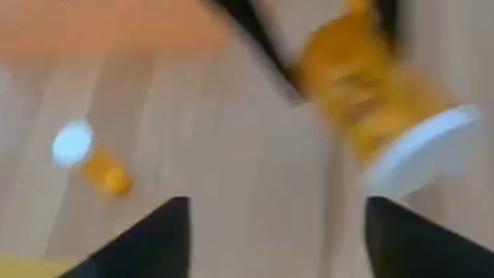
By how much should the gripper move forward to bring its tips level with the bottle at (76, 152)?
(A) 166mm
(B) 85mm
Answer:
A
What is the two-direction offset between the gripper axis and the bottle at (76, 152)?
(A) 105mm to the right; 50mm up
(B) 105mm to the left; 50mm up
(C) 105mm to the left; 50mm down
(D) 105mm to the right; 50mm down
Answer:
C
